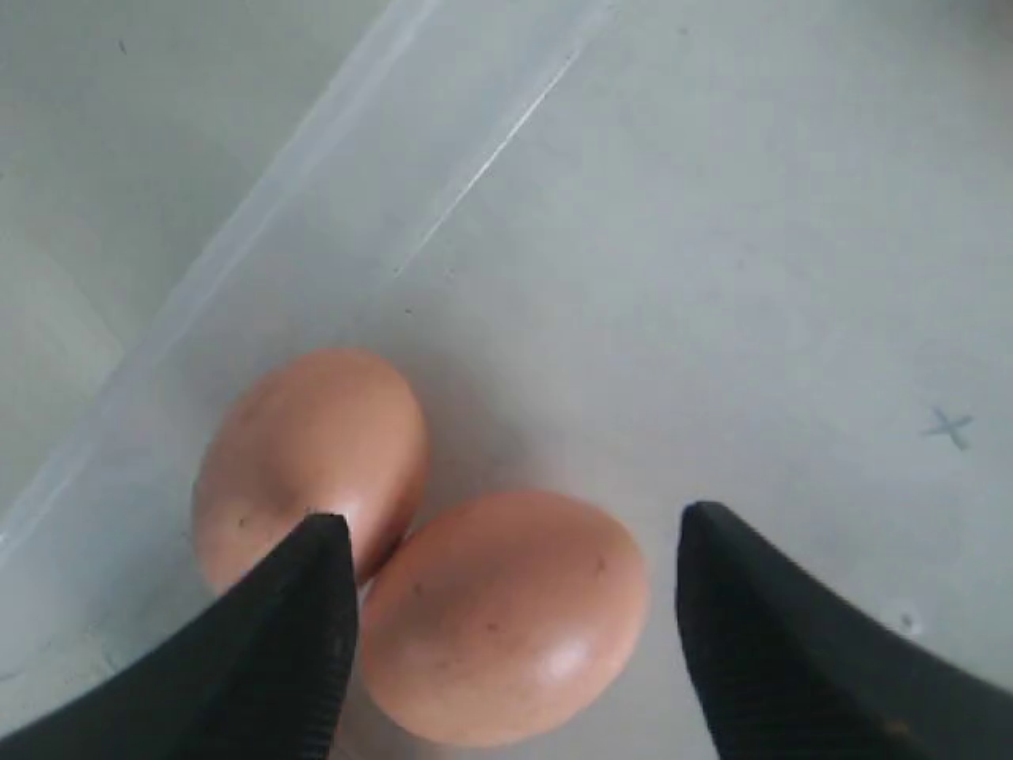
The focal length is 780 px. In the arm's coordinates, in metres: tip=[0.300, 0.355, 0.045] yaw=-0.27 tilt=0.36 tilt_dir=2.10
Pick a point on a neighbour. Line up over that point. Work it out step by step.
Neighbour: at (309, 452)
Going straight down, the gripper lands at: (538, 529)
Error right in the picture ≈ -0.039 m
Error up in the picture ≈ 0.013 m
Picture right, in the arm's axes = (cos(yaw), sin(yaw)) = (cos(-0.27), sin(-0.27)) = (0.964, -0.267)
Picture up, in the arm's axes = (-sin(yaw), cos(yaw)) = (0.267, 0.964)
Move = error right × picture right + error up × picture up = -0.039 × (0.964, -0.267) + 0.013 × (0.267, 0.964) = (-0.034, 0.023) m
New position = tip + move = (0.300, 0.355) + (-0.034, 0.023) = (0.266, 0.378) m
Distance to move = √((-0.034)² + 0.023²) = 0.041 m
Lined up before moving (within 0.02 m)? 0.041 ≥ 0.02, so no
